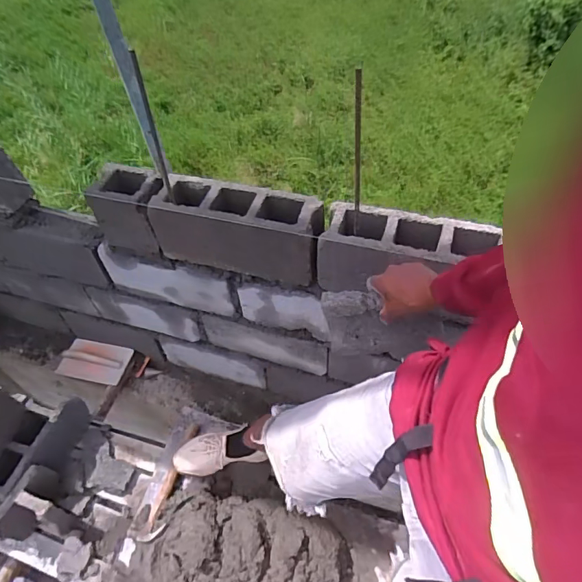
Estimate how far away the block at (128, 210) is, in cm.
119.8
